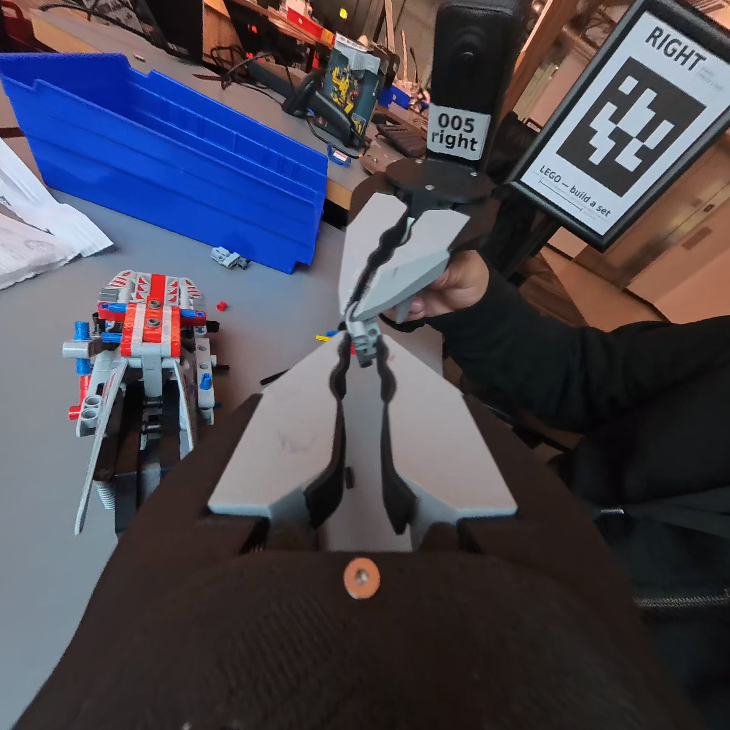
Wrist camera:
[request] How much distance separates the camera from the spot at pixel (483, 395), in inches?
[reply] 18.5 inches
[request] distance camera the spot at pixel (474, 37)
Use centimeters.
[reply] 15.5 centimeters
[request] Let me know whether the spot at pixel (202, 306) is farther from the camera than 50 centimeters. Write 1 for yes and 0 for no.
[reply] 0
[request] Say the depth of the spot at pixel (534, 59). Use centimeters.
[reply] 267.8 centimeters
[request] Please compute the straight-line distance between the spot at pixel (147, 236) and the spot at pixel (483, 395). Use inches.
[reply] 19.0 inches
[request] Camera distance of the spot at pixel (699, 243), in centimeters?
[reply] 416.0 centimeters
